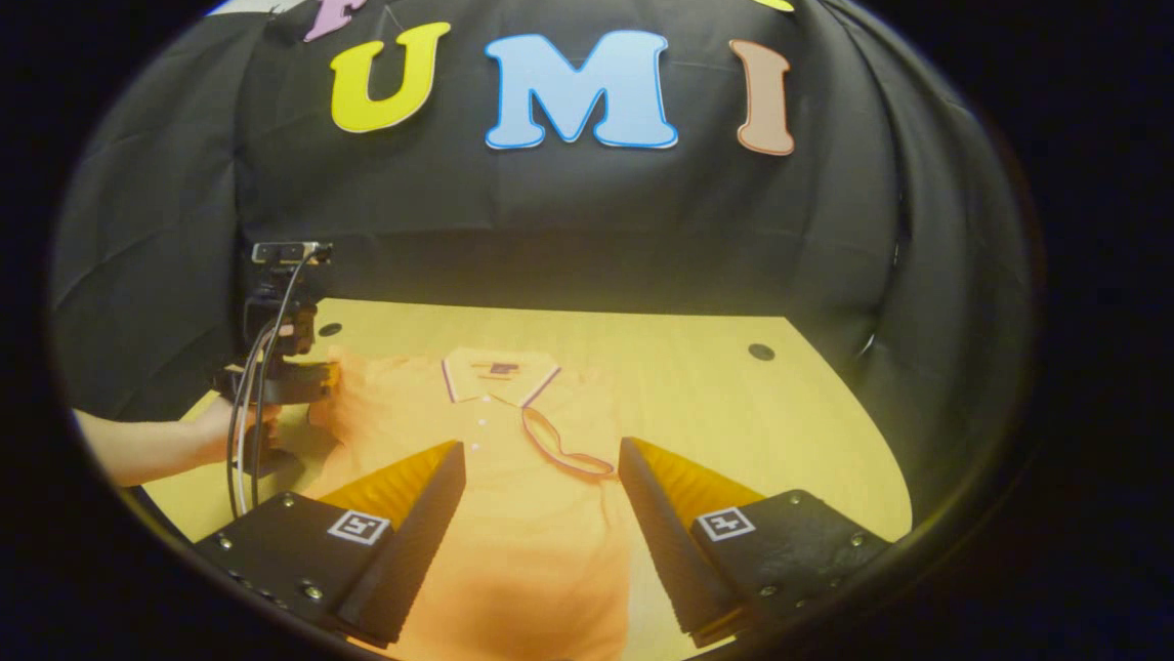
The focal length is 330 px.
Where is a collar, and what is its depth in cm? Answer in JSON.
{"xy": [510, 376], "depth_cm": 44.4}
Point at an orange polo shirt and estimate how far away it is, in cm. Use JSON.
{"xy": [537, 487], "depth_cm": 28.3}
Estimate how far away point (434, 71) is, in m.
0.462
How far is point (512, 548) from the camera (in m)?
0.214
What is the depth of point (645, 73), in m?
0.429
